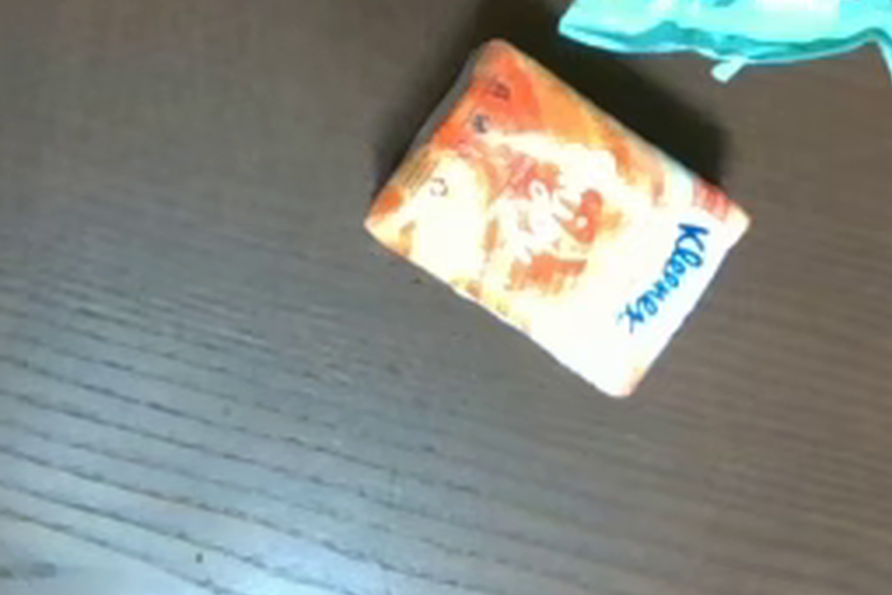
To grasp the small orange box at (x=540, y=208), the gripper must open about 2.0 inches.
